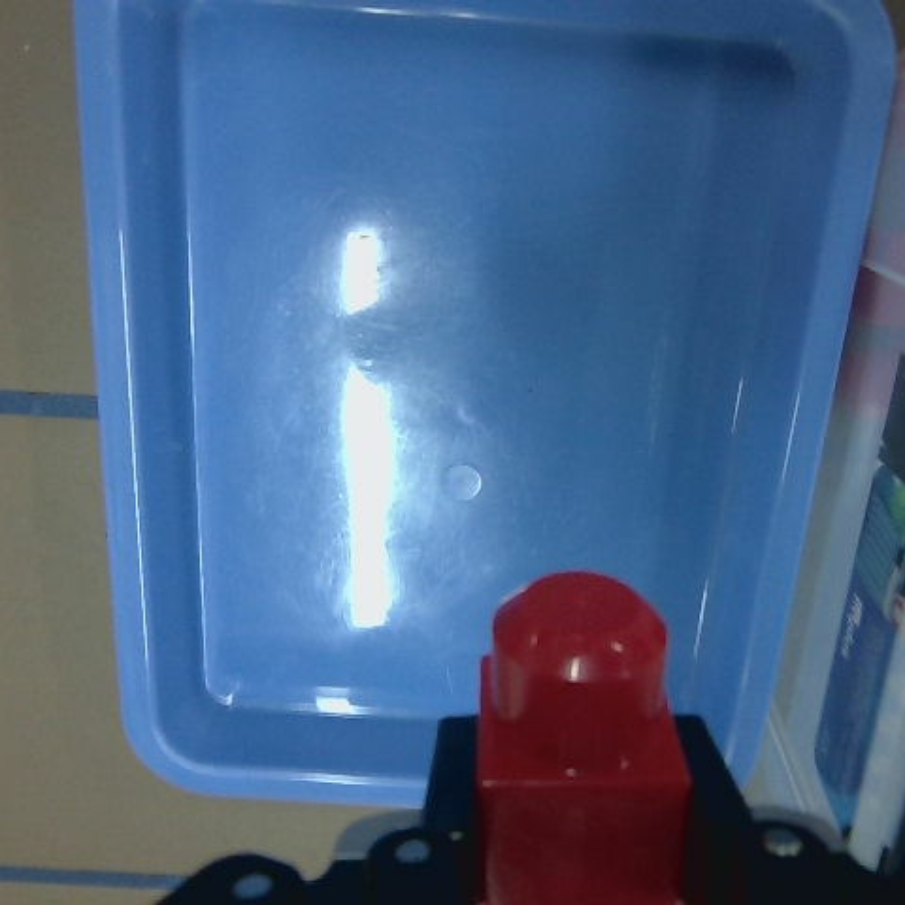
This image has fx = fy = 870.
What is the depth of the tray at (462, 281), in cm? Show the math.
Real size ~ 25.9 cm
Opposite edges: (100, 403), (828, 403)
Size in pixels = 828 - 100 = 728 px
Distance from the camera = focal length * real size / size in pixels = 870 * 25.9 / 728 = 31.0 cm
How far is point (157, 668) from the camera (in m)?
0.353
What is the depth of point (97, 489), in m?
0.356
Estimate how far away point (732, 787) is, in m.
0.123
